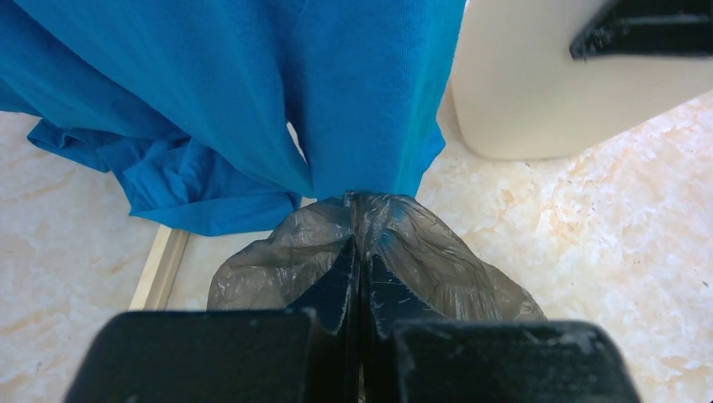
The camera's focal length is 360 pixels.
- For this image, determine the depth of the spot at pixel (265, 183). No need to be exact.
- ~360 mm
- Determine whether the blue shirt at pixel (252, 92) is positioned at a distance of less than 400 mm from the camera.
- yes
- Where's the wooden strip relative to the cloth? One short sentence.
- The wooden strip is partly under the blue cloth.
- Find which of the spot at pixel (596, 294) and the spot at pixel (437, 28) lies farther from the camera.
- the spot at pixel (596, 294)
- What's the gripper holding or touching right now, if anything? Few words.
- a thin, dark translucent plastic bag
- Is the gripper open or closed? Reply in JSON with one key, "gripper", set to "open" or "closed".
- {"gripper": "closed"}
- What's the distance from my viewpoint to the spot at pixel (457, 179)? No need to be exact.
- ~447 mm
